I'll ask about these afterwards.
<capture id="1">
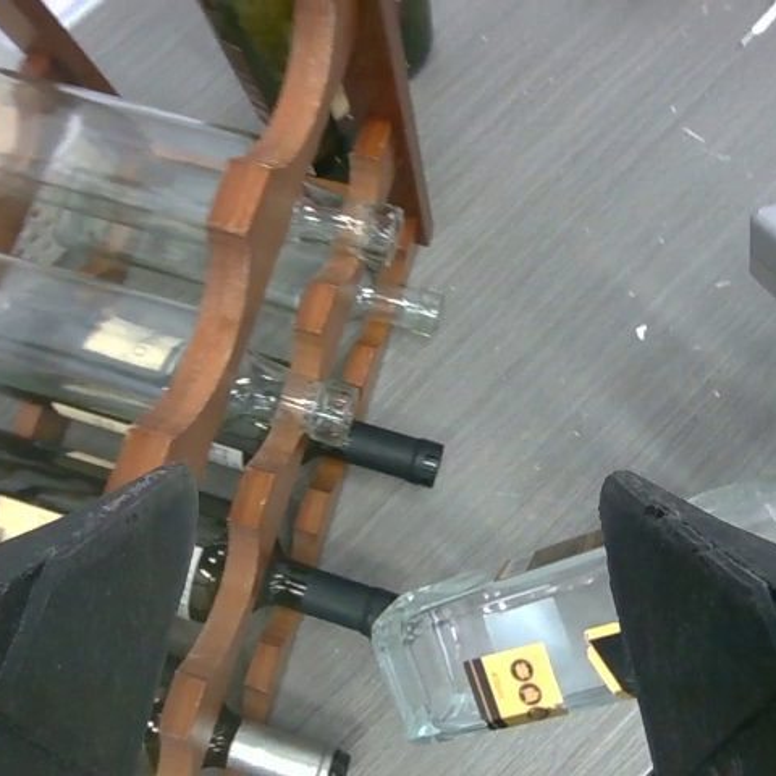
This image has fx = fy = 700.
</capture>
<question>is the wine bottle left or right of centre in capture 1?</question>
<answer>left</answer>
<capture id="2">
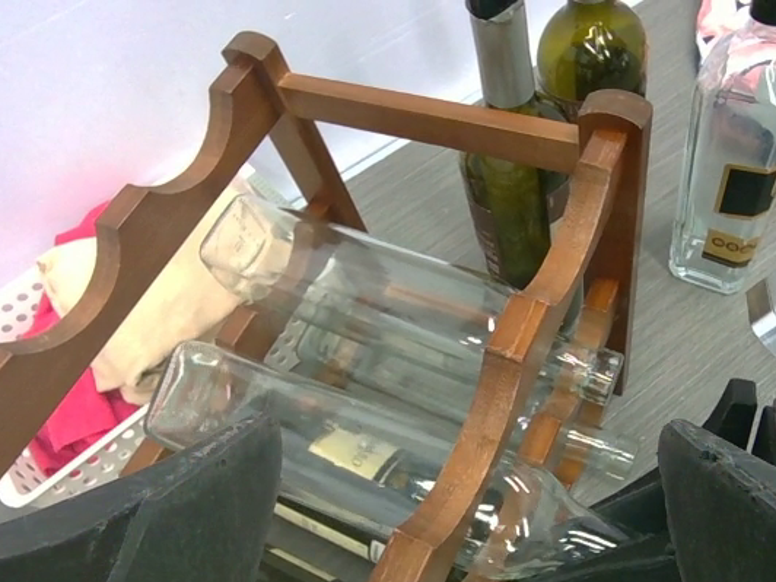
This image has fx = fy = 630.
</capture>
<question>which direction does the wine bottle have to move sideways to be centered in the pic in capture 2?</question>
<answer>left</answer>
